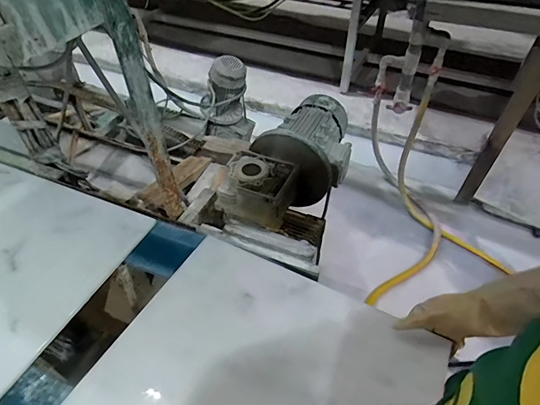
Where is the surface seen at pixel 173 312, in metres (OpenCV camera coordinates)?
(-0.160, 0.181, 0.602)

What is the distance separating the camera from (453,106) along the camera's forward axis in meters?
2.42

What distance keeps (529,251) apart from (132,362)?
5.639 ft

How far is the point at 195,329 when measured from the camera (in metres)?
0.58

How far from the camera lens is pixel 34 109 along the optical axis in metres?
0.85

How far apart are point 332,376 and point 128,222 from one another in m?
0.47

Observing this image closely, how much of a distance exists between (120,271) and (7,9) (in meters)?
0.44

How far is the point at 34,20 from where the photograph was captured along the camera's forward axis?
439mm

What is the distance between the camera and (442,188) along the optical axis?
1896 millimetres

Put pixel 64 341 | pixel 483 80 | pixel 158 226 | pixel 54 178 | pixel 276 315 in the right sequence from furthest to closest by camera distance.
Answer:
pixel 483 80 > pixel 64 341 > pixel 54 178 > pixel 158 226 > pixel 276 315

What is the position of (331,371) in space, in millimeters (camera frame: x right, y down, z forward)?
(90, 246, 532)

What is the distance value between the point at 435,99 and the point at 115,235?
7.379 ft

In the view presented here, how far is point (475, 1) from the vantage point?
1.18m

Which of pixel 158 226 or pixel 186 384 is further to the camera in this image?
pixel 158 226

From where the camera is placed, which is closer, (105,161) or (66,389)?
(66,389)

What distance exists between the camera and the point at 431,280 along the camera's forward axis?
1483 mm

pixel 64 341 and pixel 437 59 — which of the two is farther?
pixel 437 59

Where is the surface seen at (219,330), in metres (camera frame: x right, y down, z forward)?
(-0.080, 0.202, 0.580)

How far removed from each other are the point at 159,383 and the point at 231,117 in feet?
4.28

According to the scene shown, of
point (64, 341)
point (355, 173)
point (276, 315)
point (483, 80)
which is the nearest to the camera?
point (276, 315)

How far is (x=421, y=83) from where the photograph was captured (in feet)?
7.12

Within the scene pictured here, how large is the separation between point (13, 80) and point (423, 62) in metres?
2.48

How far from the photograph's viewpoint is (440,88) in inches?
97.26
